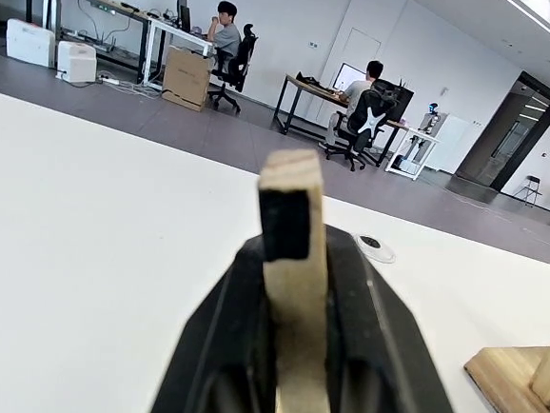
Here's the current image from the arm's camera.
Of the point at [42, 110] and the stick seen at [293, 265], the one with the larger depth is the point at [42, 110].
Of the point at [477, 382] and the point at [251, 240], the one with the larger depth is the point at [477, 382].
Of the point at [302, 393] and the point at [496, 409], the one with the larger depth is the point at [496, 409].
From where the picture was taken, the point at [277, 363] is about 6.7 centimetres away.
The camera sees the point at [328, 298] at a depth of 6.1 centimetres.
